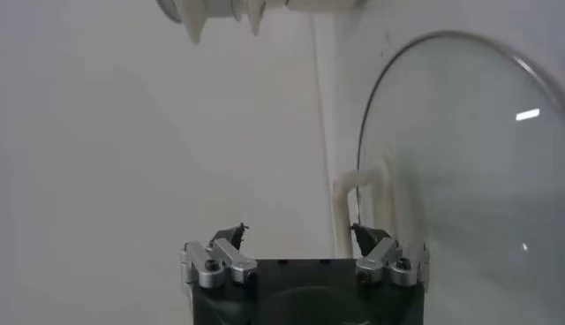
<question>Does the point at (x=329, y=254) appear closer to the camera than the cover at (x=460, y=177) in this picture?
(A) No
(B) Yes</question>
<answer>A</answer>
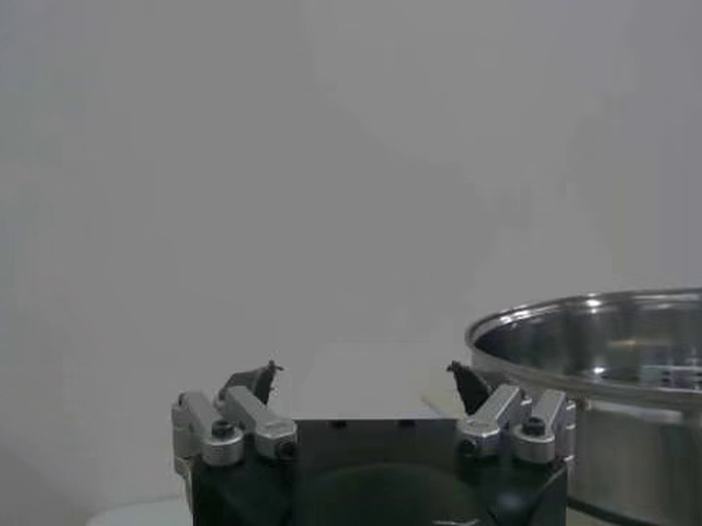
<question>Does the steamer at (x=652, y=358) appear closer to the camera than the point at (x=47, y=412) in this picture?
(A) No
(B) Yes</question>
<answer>B</answer>
